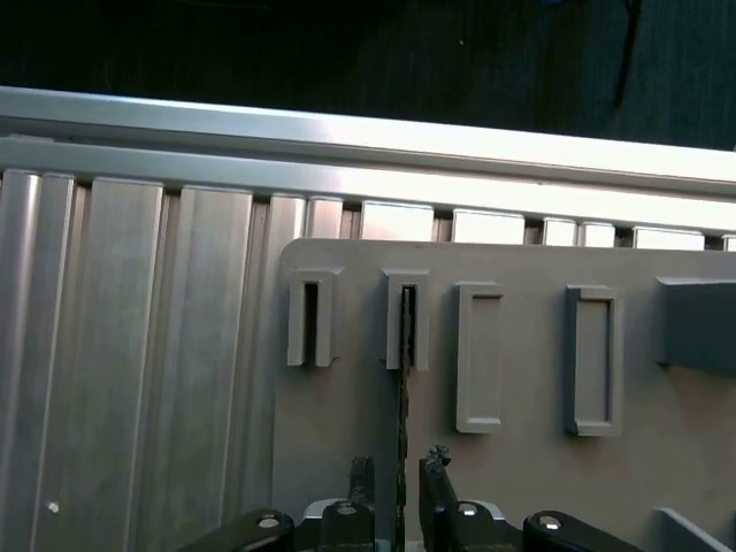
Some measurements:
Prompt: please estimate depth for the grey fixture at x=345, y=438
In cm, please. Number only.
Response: 18.9

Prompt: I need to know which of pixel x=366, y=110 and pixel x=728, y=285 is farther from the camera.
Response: pixel x=366, y=110

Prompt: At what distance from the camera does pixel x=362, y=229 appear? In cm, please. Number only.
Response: 19.5

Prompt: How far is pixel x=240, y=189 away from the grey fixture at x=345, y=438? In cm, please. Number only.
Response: 11.5

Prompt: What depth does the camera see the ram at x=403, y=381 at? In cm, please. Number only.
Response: 17.0

